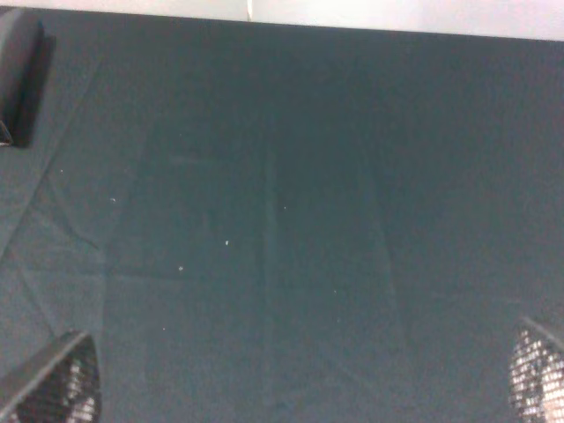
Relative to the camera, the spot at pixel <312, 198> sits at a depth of 0.462 m.
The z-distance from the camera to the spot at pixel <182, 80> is 0.564 m.
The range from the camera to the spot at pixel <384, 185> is 0.472 m.
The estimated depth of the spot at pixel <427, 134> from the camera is 0.517 m.
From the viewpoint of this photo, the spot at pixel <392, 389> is 0.354 m away.
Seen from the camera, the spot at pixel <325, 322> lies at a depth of 0.385 m.
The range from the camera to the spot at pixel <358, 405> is 0.347 m.
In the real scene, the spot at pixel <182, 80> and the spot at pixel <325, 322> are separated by 0.314 m, point to point.
